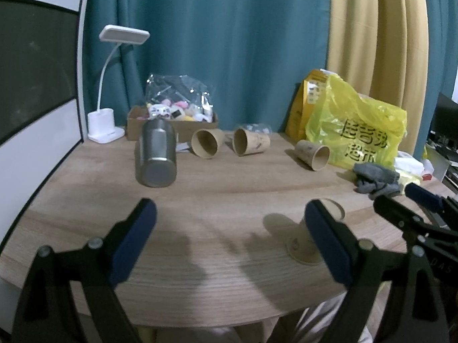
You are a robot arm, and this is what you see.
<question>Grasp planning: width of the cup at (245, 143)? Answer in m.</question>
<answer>0.058 meters</answer>
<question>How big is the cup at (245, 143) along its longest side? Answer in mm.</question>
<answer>96 millimeters</answer>
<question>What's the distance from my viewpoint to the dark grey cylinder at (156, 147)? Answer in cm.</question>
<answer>36.1 centimeters</answer>
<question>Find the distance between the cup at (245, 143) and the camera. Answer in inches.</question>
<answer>21.2 inches</answer>
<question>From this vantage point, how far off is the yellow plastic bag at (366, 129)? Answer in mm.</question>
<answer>504 millimeters</answer>
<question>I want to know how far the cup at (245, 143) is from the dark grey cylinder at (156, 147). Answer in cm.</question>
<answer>25.0 centimeters</answer>
